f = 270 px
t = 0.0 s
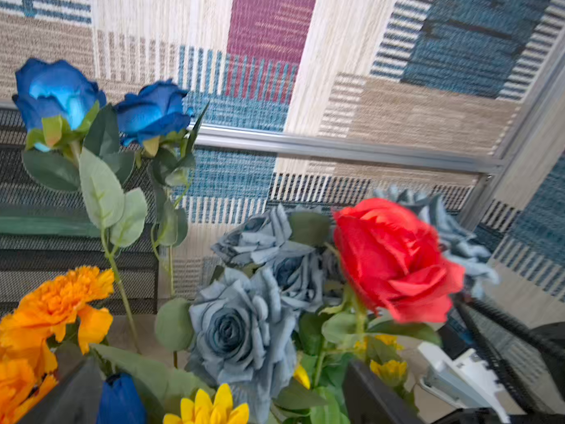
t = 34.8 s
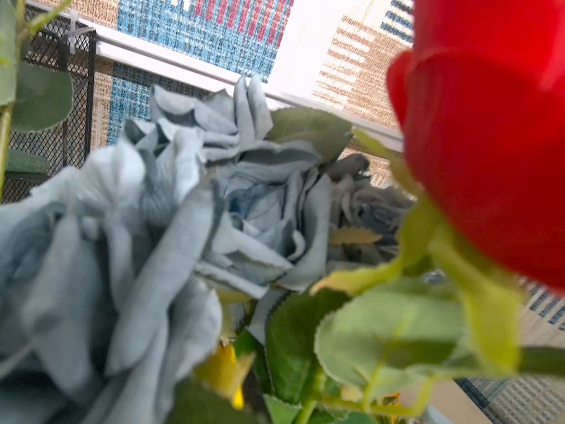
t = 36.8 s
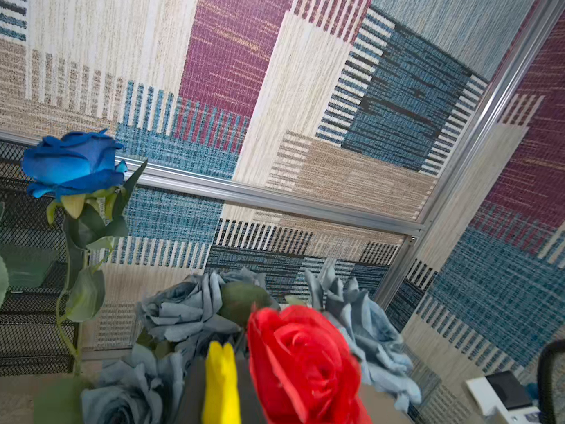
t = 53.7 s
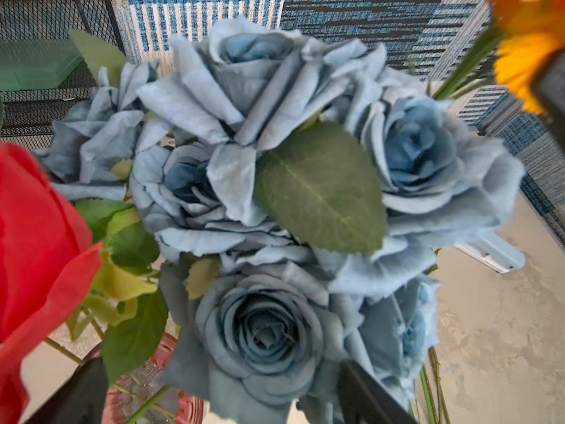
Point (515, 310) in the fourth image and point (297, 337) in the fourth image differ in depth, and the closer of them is point (297, 337) in the fourth image.
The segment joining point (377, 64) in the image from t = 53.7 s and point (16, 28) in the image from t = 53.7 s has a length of 44 cm.
